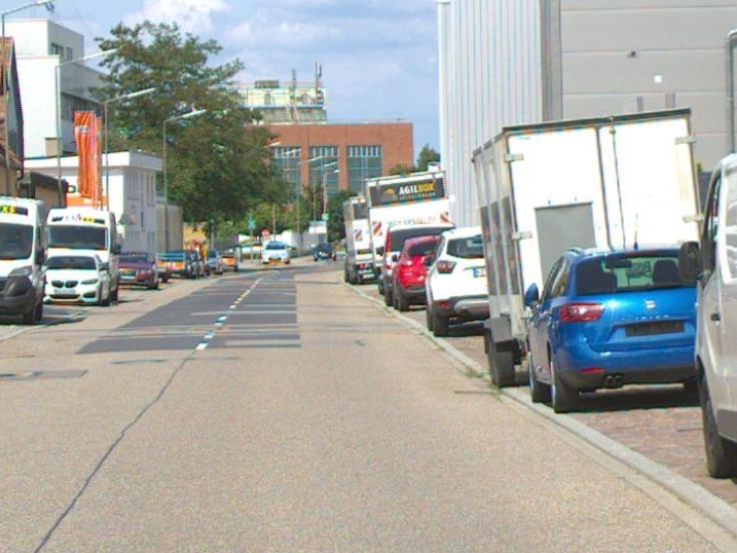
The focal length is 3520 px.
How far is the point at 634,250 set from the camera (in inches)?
1206

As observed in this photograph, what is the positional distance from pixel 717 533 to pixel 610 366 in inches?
468

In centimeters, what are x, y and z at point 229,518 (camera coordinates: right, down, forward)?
(-75, 130, 1903)

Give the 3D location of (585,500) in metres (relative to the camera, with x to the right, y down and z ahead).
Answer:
(1.22, 1.26, 19.88)

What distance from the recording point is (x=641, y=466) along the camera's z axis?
75.3ft

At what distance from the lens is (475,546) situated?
17.2 meters

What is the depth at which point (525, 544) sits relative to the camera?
17.4 m

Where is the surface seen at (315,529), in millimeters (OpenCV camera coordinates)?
(-278, 1301, 18186)

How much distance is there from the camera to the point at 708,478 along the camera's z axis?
21.2 meters

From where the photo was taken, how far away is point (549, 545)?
17305mm

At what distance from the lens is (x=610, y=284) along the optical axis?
3029 centimetres

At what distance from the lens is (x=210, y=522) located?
1861cm

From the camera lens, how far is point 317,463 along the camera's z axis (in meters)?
23.6
